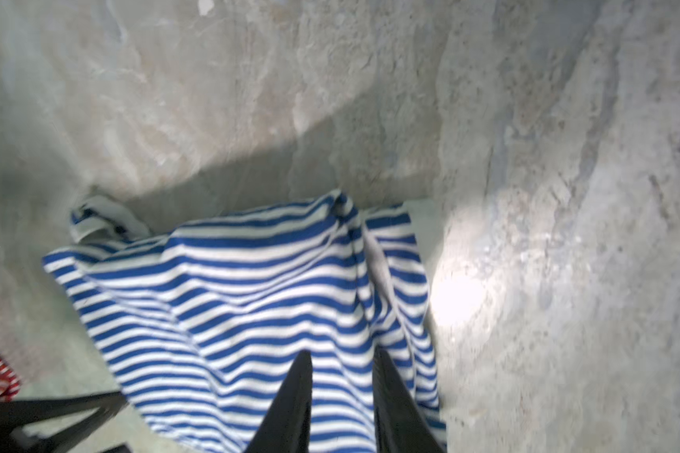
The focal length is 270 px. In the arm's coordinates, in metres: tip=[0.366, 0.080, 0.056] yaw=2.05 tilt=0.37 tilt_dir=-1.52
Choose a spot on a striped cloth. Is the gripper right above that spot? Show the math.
Striped cloth: pixel (202, 304)
Spot straight below the gripper: (353, 324)
Offset right in the picture ≈ -0.079 m
Offset up in the picture ≈ -0.007 m (measured in the arm's xy plane; from this camera angle, the point appears above the landing spot)
Picture right, in the arm's axes = (cos(yaw), sin(yaw)) = (cos(2.05), sin(2.05)) = (-0.461, 0.887)
Picture up, in the arm's axes = (-sin(yaw), cos(yaw)) = (-0.887, -0.461)
Move = offset right × picture right + offset up × picture up = -0.079 × (-0.461, 0.887) + (-0.007) × (-0.887, -0.461) = (0.043, -0.067) m
Goal = tip + move = (0.366, 0.080) + (0.043, -0.067) = (0.409, 0.013) m
Length of the move = √(0.043² + (-0.067)²) = 0.080 m
Lined up (within 0.02 m)? 0.080 ≥ 0.02, so no
